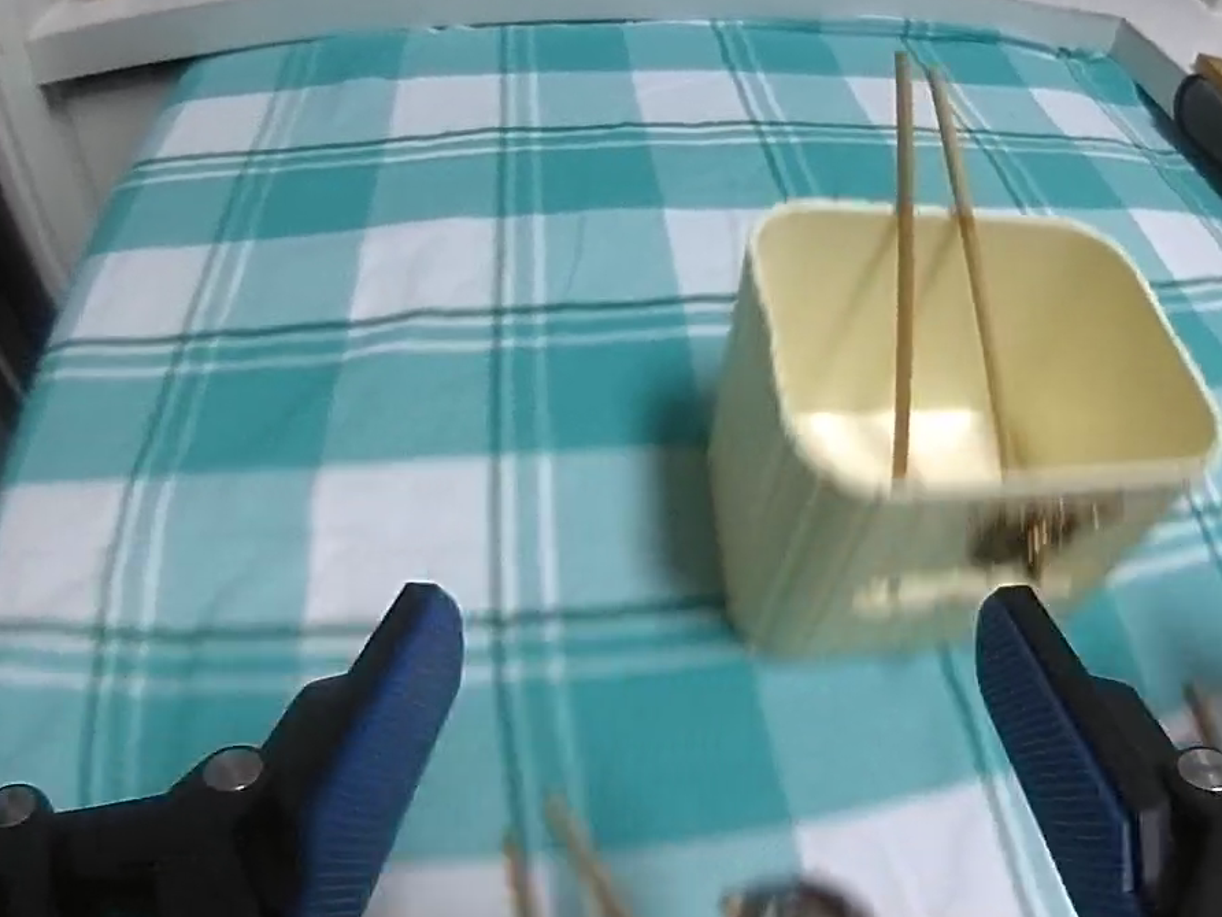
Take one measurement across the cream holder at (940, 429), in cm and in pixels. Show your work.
Actual size ~ 17.0 cm
Edges: (965, 203), (965, 636)
Size in pixels = 636 - 203 = 433 px
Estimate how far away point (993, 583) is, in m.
0.29
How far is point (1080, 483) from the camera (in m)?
0.24
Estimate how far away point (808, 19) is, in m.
0.69
